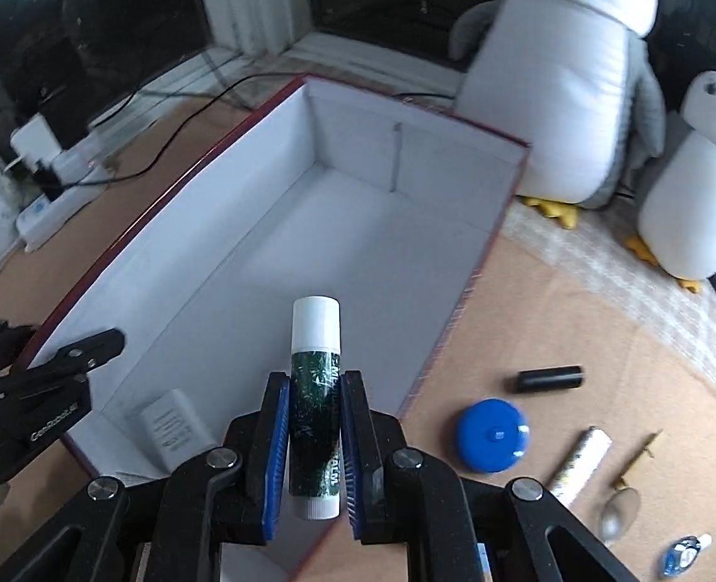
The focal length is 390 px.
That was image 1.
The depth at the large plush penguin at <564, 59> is 0.231 metres.
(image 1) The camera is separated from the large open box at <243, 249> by 0.316 metres.
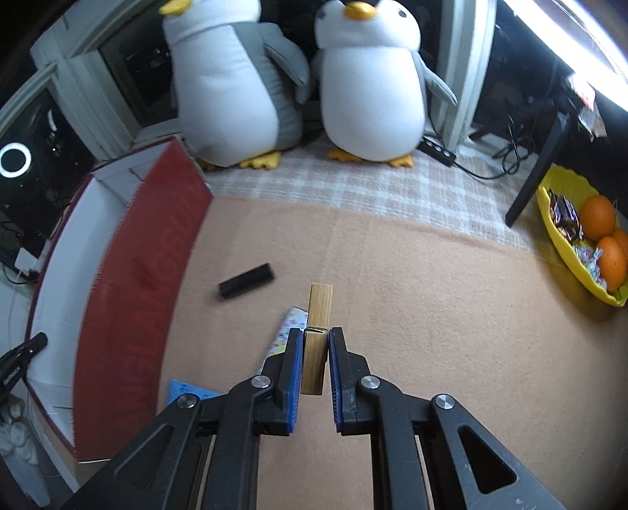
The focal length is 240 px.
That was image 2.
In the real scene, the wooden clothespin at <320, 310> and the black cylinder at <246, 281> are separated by 0.112 metres, point to point.
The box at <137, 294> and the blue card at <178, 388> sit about 0.093 metres from each other.
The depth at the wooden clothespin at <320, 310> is 0.120 metres.
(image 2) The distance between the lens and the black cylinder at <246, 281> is 0.211 metres.
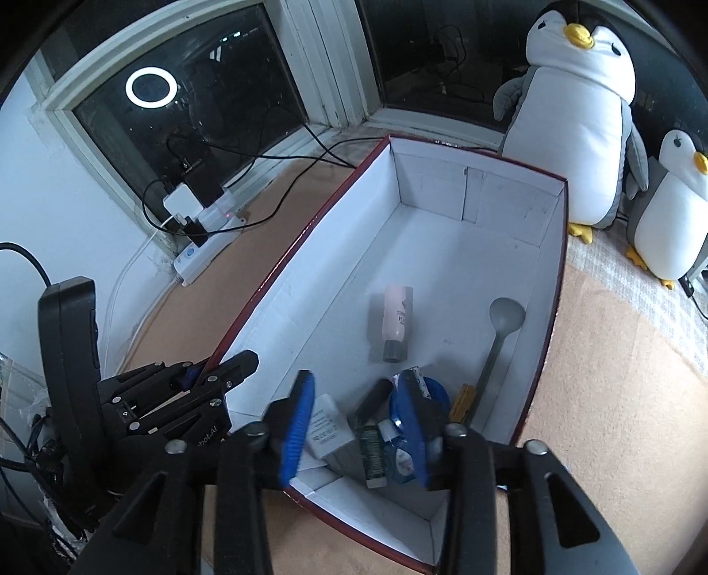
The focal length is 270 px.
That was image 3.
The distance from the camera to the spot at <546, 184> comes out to 0.190 metres.
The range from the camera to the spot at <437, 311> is 0.256 metres.
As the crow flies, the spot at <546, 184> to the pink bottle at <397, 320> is 0.196 metres.
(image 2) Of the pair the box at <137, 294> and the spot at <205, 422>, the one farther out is the box at <137, 294>.
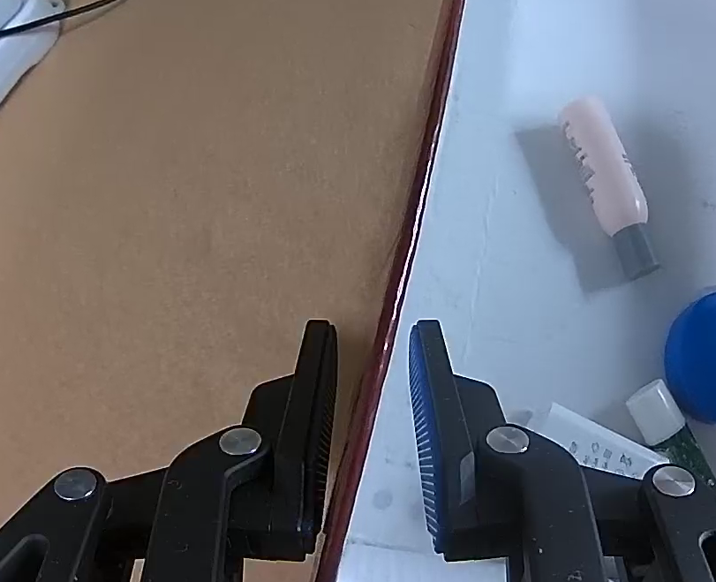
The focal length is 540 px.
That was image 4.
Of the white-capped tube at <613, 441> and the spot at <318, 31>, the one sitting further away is the spot at <318, 31>.
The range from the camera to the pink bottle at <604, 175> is 0.182 metres.
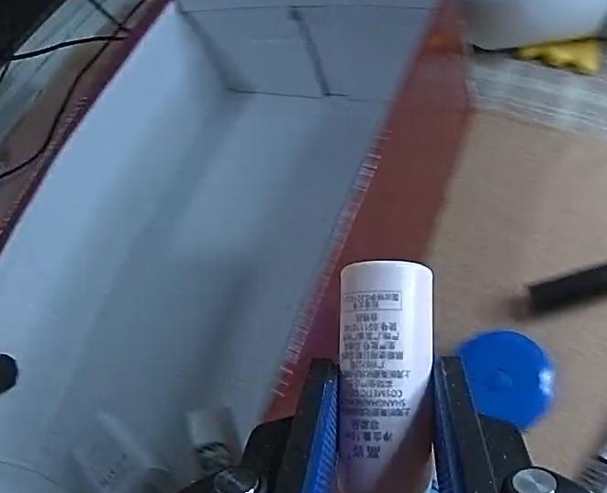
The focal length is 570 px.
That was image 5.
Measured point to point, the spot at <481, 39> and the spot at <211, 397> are 0.279 metres apart.
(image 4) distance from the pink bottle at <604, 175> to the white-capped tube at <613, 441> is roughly 0.095 metres
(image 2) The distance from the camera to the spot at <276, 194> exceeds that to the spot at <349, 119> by 0.050 metres.
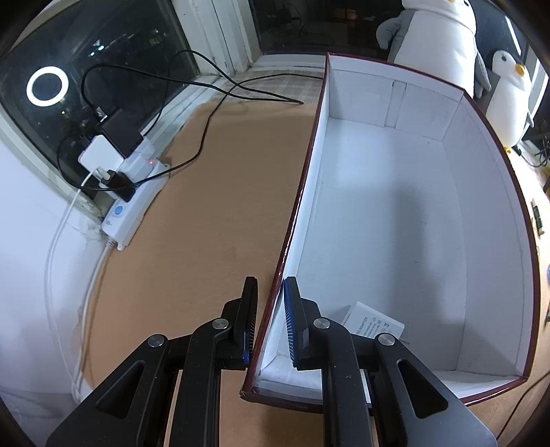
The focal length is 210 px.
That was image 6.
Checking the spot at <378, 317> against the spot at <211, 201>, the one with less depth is the spot at <378, 317>.
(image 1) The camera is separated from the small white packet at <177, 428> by 0.219 metres.
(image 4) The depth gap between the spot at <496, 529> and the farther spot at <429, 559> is 0.091 metres.
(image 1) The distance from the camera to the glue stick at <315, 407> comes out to 0.111 metres.
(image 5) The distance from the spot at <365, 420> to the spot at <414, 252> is 0.171 metres.
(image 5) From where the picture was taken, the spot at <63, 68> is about 0.534 metres away.
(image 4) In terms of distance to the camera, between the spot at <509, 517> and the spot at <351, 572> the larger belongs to the spot at <351, 572>.
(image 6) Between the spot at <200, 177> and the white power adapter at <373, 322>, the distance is 0.246 metres.
